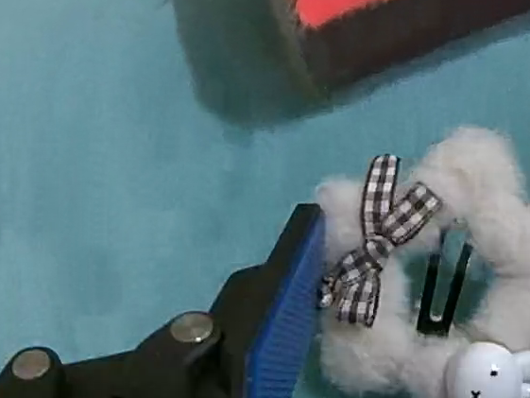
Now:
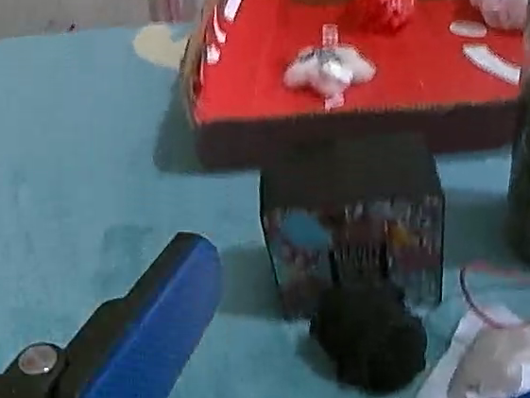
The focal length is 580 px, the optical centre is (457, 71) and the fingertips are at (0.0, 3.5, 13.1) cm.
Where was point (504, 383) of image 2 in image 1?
out of view
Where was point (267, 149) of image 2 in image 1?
[422, 26]
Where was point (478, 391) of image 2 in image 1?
out of view
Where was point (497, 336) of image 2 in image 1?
out of view
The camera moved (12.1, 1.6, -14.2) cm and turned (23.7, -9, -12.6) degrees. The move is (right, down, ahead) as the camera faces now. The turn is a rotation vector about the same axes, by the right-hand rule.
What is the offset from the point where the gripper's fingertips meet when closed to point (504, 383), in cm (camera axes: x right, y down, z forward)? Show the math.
In image 1: out of view, so can't triangulate
Estimated depth ≈ 17.7 cm
Right of the camera ≈ 1.6 cm
Down from the camera ≈ 10.6 cm
Offset = (right, down, depth) - fingertips = (1.6, 10.6, 17.7) - (0.0, 3.5, 13.1) = (1.6, 7.1, 4.6) cm
Between the fingers? no
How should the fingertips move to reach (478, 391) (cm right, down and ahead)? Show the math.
In image 1: out of view, so can't triangulate
Estimated depth ≈ 18.1 cm
Right of the camera ≈ 0.7 cm
Down from the camera ≈ 11.2 cm
Offset = (right, down, depth) - fingertips = (0.7, 11.2, 18.1) - (0.0, 3.5, 13.1) = (0.7, 7.7, 5.0) cm
Between the fingers? no
